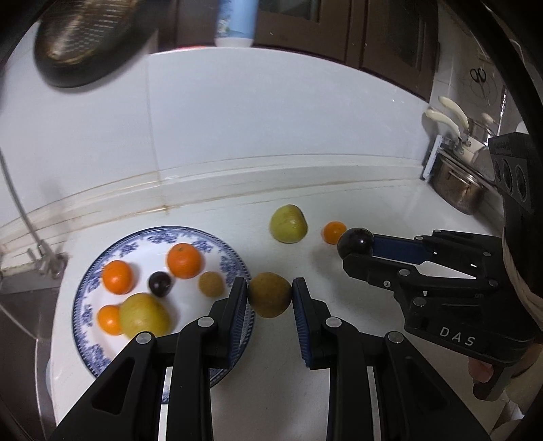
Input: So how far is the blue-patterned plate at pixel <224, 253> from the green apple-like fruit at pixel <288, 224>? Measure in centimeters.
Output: 8.4 centimeters
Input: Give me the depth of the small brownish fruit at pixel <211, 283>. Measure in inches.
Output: 7.8 inches
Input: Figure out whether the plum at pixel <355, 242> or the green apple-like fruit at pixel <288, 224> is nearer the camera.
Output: the plum
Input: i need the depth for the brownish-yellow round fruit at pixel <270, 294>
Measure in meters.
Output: 0.111 meters
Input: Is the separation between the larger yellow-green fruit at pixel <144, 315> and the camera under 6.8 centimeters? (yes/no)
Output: no
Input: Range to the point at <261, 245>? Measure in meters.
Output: 0.271 meters
